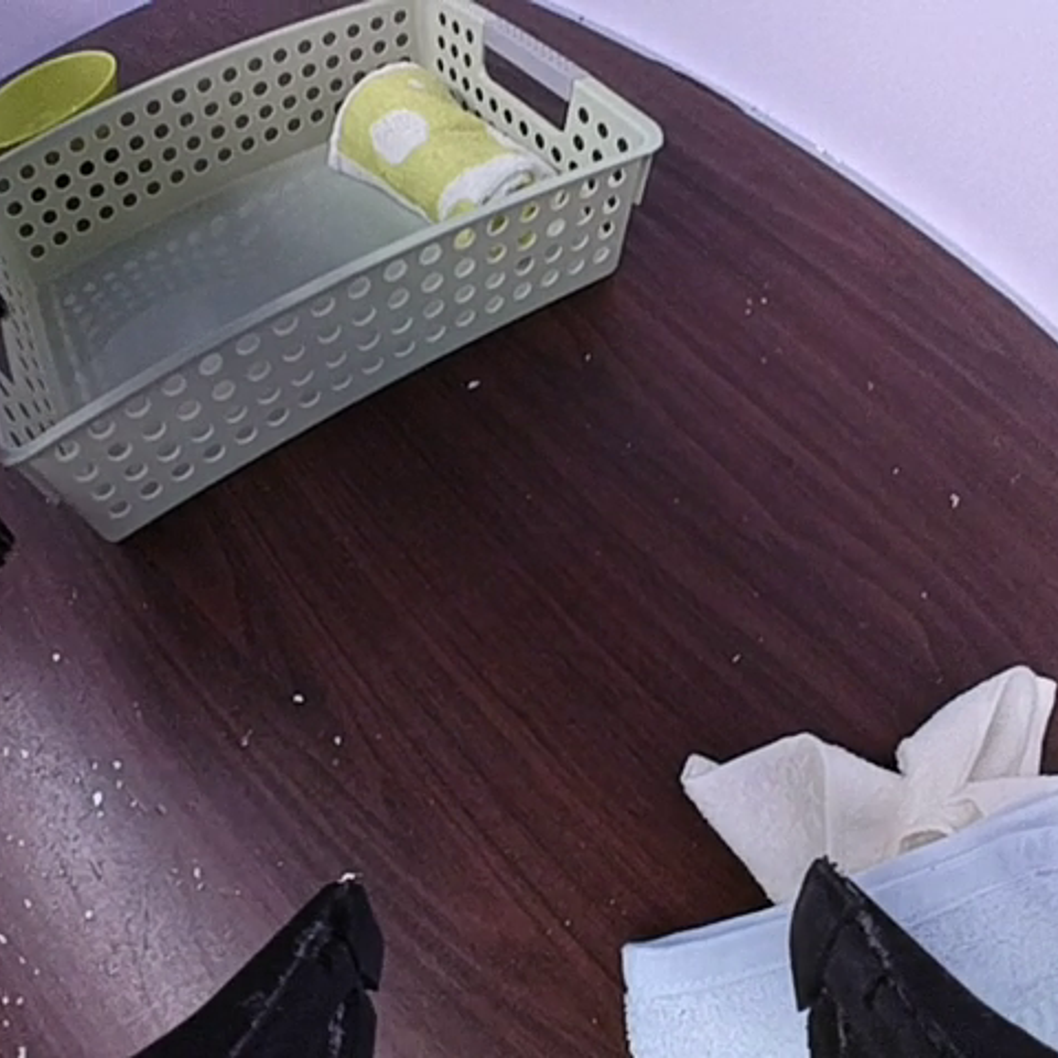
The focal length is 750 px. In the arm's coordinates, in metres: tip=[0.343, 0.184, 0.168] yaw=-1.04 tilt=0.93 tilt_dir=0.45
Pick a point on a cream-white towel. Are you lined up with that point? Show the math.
Cream-white towel: at (799, 799)
Where the gripper would land if lowered vertically: (544, 914)
Offset right in the picture ≈ 0.087 m
Offset up in the picture ≈ 0.036 m
Picture right, in the arm's axes = (cos(yaw), sin(yaw)) = (cos(-1.04), sin(-1.04)) = (0.506, -0.862)
Picture up, in the arm's axes = (-sin(yaw), cos(yaw)) = (0.862, 0.506)
Move = offset right × picture right + offset up × picture up = 0.087 × (0.506, -0.862) + 0.036 × (0.862, 0.506) = (0.075, -0.057) m
Goal = tip + move = (0.343, 0.184) + (0.075, -0.057) = (0.418, 0.127) m
Length of the move = √(0.075² + (-0.057)²) = 0.094 m
Lined up (within 0.02 m)? 0.094 ≥ 0.02, so no
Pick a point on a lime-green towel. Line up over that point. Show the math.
Lime-green towel: at (402, 137)
Where the gripper would land if lowered vertically: (544, 914)
Offset right in the picture ≈ -0.076 m
Offset up in the picture ≈ 0.327 m
Picture right, in the arm's axes = (cos(yaw), sin(yaw)) = (cos(-1.04), sin(-1.04)) = (0.506, -0.862)
Picture up, in the arm's axes = (-sin(yaw), cos(yaw)) = (0.862, 0.506)
Move = offset right × picture right + offset up × picture up = -0.076 × (0.506, -0.862) + 0.327 × (0.862, 0.506) = (0.243, 0.231) m
Goal = tip + move = (0.343, 0.184) + (0.243, 0.231) = (0.586, 0.415) m
Length of the move = √(0.243² + 0.231²) = 0.335 m
Lined up before moving (within 0.02 m)? 0.335 ≥ 0.02, so no
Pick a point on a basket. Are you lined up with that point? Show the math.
Basket: at (210, 292)
Where the gripper would land if lowered vertically: (544, 914)
Offset right in the picture ≈ -0.173 m
Offset up in the picture ≈ 0.271 m
Picture right, in the arm's axes = (cos(yaw), sin(yaw)) = (cos(-1.04), sin(-1.04)) = (0.506, -0.862)
Picture up, in the arm's axes = (-sin(yaw), cos(yaw)) = (0.862, 0.506)
Move = offset right × picture right + offset up × picture up = -0.173 × (0.506, -0.862) + 0.271 × (0.862, 0.506) = (0.146, 0.286) m
Goal = tip + move = (0.343, 0.184) + (0.146, 0.286) = (0.489, 0.470) m
Length of the move = √(0.146² + 0.286²) = 0.321 m
Lined up (within 0.02 m)? 0.321 ≥ 0.02, so no
